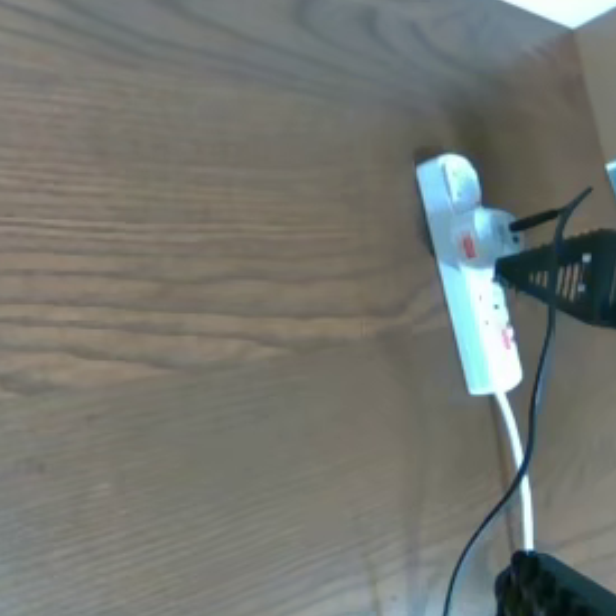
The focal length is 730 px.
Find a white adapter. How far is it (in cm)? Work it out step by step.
Position in the image: (473, 236)
Edges: (455, 154), (510, 388)
Apparent size = √((510 - 455)² + (388 - 154)²) = 240 px
True size ≈ 20.3 cm
Distance = focal length × true size / apparent size = 730 × 20.3 / 240 = 61.7 cm
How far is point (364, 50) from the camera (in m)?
0.62
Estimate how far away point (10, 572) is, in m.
0.34
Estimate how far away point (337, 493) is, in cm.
49.2
